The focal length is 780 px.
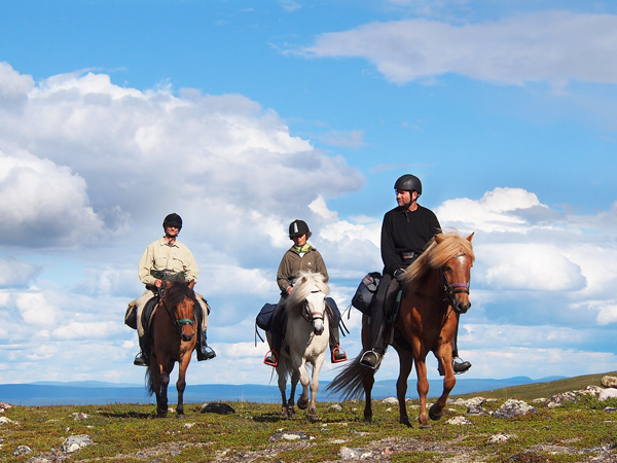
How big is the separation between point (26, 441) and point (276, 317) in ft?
18.8

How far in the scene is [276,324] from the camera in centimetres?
1746

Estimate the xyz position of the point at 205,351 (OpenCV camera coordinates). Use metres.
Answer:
(-2.40, 2.78, 18.03)

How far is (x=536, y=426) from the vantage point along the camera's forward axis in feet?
43.5

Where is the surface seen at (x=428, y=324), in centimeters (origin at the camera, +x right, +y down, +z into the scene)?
(201, 156, 1298)

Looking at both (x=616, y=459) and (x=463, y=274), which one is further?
(x=463, y=274)

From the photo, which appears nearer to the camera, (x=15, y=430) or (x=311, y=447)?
(x=311, y=447)

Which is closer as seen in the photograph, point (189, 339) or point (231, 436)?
point (231, 436)

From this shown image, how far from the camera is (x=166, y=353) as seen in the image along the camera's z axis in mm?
17521

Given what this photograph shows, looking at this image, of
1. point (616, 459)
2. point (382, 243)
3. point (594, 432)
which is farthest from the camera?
point (382, 243)

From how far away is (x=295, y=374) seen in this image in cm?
1685

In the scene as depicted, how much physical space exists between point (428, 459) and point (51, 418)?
39.5ft

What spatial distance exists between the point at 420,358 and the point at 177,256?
7.33 metres

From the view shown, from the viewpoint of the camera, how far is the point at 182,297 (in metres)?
16.8

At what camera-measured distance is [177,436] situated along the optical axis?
1391 cm

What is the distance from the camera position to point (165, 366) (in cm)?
1757

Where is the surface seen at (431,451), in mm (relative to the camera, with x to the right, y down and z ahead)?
(1764, 3153, 11129)

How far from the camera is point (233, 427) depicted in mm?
14767

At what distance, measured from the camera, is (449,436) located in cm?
1210

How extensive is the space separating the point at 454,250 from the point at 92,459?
688cm

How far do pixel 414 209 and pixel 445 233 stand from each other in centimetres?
136

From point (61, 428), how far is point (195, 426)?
3244 mm

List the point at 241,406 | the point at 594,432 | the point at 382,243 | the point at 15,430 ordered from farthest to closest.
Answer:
the point at 241,406, the point at 15,430, the point at 382,243, the point at 594,432
